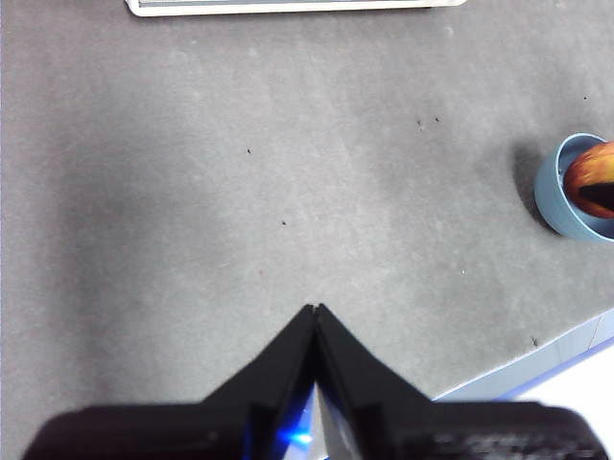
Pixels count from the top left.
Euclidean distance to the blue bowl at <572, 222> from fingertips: 16.0 inches
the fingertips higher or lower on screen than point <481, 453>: higher
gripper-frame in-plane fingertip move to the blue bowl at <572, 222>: right: 10.1 inches and down: 2.9 inches
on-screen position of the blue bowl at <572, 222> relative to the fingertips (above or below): above
